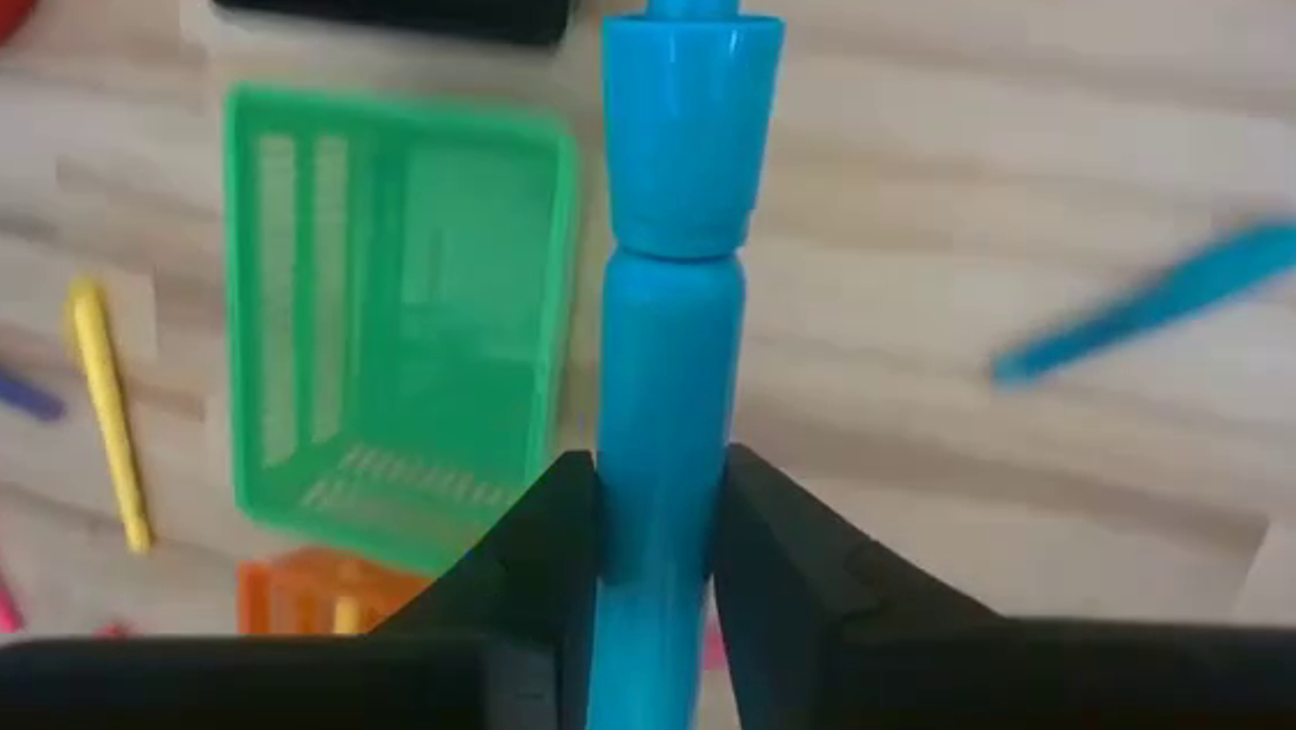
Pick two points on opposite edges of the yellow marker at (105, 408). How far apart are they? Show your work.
Real size ≈ 13.6 cm
Edge pixels: (79, 279), (134, 552)
Size in pixels = sqrt((134 - 79)^2 + (552 - 279)^2) = 278 px
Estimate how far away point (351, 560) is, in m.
0.291
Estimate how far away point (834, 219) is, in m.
0.240
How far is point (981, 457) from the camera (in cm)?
24.7
